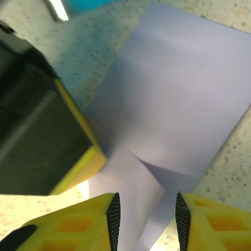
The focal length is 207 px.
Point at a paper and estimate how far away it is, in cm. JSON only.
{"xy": [186, 87], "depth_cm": 13.7}
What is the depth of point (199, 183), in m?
0.125
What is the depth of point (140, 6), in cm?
16.0
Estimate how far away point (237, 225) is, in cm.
6.5
